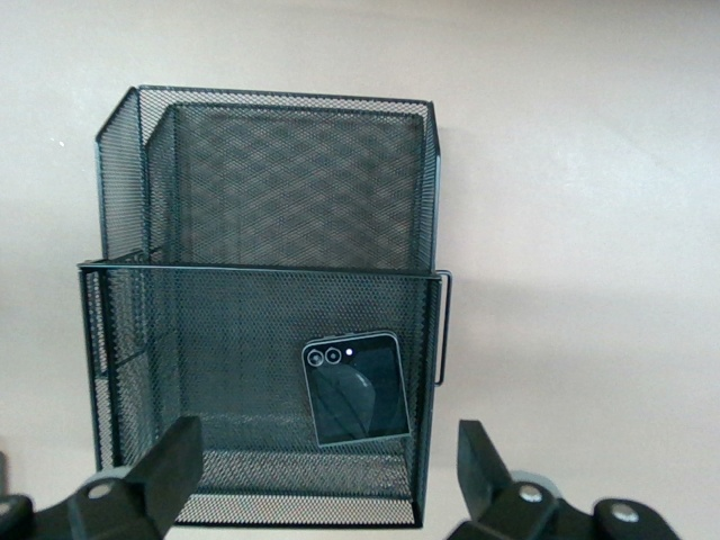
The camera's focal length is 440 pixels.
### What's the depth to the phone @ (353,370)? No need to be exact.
36 cm.

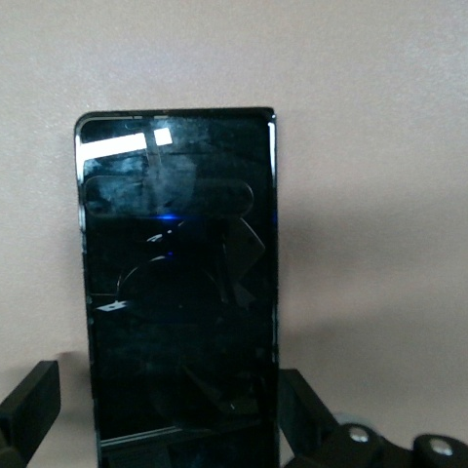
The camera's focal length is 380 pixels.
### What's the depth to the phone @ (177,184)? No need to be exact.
14 cm.

